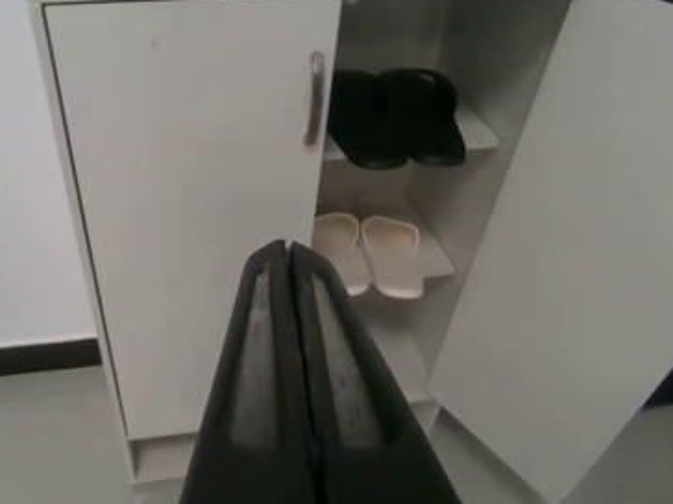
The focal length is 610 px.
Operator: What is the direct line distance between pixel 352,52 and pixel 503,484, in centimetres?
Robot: 81.5
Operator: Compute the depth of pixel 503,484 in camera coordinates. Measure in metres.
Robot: 1.153
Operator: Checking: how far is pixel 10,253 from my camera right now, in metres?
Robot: 0.972
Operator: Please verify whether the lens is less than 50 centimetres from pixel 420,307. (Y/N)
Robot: N.
